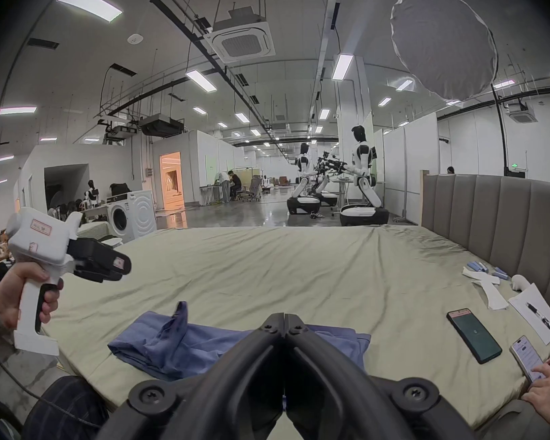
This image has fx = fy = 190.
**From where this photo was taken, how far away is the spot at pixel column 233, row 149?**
About 834.1 centimetres from the camera.

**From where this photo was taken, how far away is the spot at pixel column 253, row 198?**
About 762.1 centimetres from the camera.

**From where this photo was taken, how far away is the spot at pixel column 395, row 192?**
About 342.7 centimetres from the camera.

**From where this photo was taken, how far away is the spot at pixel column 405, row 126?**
About 271.2 centimetres from the camera.

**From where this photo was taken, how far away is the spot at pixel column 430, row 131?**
About 197.6 centimetres from the camera.

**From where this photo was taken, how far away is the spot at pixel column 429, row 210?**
About 93.1 centimetres from the camera.

